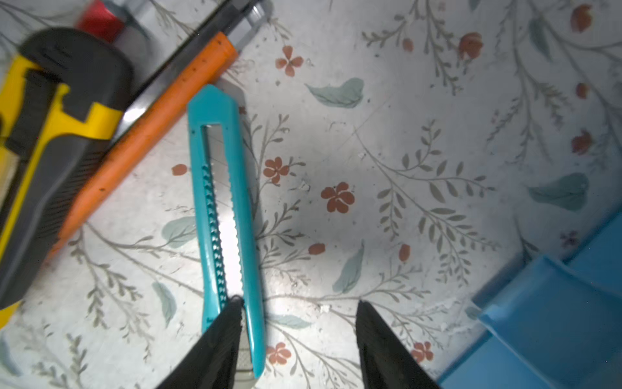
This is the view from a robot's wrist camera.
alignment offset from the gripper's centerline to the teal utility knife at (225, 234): left: 3.9 cm, up: 1.4 cm
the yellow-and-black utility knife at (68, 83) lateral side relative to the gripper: left
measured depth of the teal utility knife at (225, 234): 11.9 cm
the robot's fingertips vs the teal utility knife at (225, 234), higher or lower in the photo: lower
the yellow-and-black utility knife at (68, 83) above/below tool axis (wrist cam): up: 8.4 cm
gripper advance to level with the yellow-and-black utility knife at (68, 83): 3.2 cm
